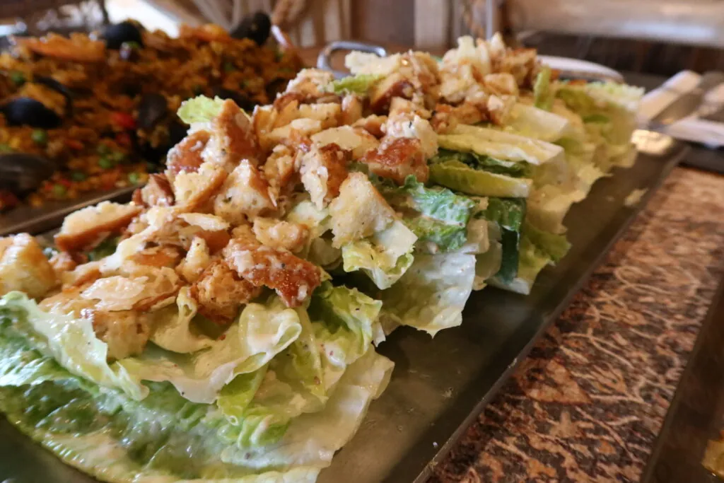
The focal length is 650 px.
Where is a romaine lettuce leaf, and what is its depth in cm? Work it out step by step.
Location: (431, 292)
Endpoints: (394, 319), (474, 262)
Span in pixels = √((474 − 394)² + (319 − 262)²) = 98 px
Actual span ≈ 4.6 cm
Depth = focal length × actual span ÷ span in pixels = 650 × 4.6 ÷ 98 = 30.5 cm
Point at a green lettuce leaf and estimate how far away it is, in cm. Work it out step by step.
Location: (222, 353)
Endpoints: (138, 379), (300, 322)
Span in pixels = √((300 − 138)² + (379 − 322)²) = 172 px
Actual span ≈ 6.7 cm
Depth = focal length × actual span ÷ span in pixels = 650 × 6.7 ÷ 172 = 25.3 cm
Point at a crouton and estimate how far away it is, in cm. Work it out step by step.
Location: (273, 270)
Endpoints: (224, 247), (314, 289)
Span in pixels = √((314 − 224)² + (289 − 247)²) = 99 px
Actual span ≈ 4.1 cm
Depth = focal length × actual span ÷ span in pixels = 650 × 4.1 ÷ 99 = 26.9 cm
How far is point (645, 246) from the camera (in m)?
0.412
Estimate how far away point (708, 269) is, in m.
0.383
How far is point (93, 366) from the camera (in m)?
0.242
